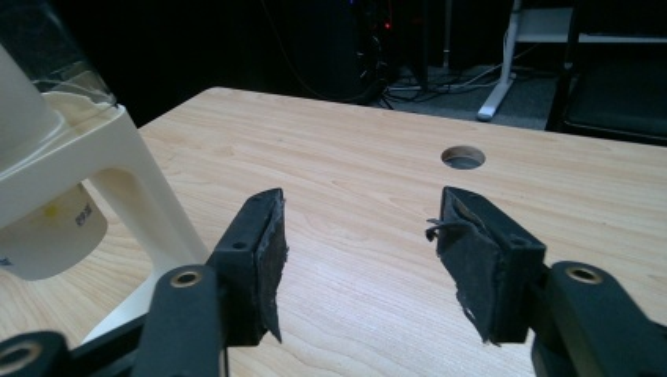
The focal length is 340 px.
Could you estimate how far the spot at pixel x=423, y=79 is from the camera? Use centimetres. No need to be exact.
177
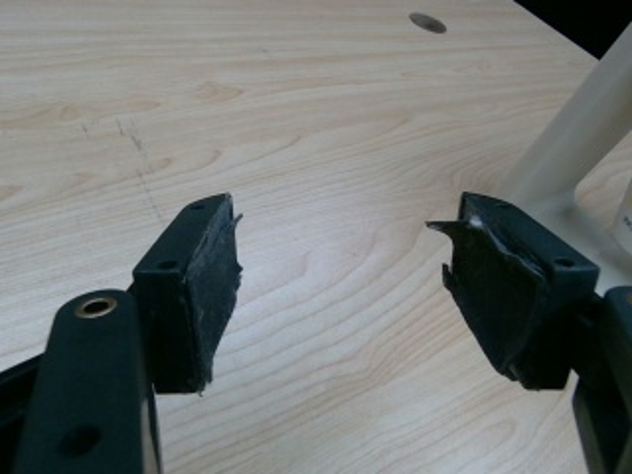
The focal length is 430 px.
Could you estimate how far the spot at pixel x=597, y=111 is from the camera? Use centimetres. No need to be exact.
22
